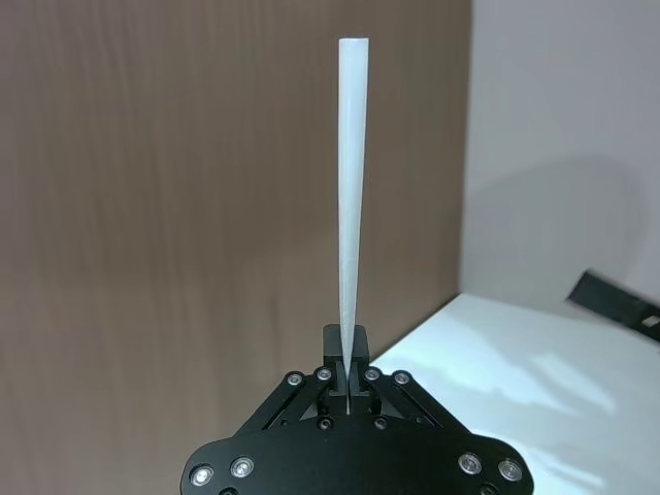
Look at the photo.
Prompt: In this picture, how far from the camera is the straw seen at <353, 186>? [m]
Response: About 0.142 metres

Prompt: Depth estimate for the spot at pixel <154, 459>, please. [m]
Response: About 0.336 metres

Prompt: Guess how far the spot at pixel <25, 322> is from the lens. [m]
Response: About 0.243 metres

Prompt: Please tell me the depth of the spot at pixel <462, 467> as seen from the camera. [m]
Response: About 0.108 metres

Prompt: Check if the spot at pixel <498, 284> is closer to camera than the spot at pixel <410, 361>.
Response: No

Prompt: the depth at the spot at pixel <218, 172>? [m]
Response: About 0.339 metres

